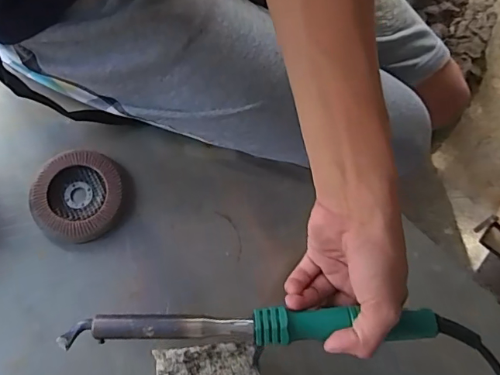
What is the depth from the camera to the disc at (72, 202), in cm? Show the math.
Edge pixels: (29, 197), (125, 197)
True size parallel to the image plane ≈ 9.4 cm
Apparent size = 125 - 29 = 96 px
Focal length ≈ 450 px
Distance from the camera = focal length · true size / apparent size = 450 · 9.4 / 96 = 44.1 cm
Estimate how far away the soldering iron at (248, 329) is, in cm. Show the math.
Edge pixels: (65, 332), (470, 329)
True size parallel to the image plane ≈ 29.9 cm
Apparent size = √((470 - 65)² + (332 - 329)²) = 405 px
Distance from the camera = focal length · true size / apparent size = 450 · 29.9 / 405 = 33.2 cm
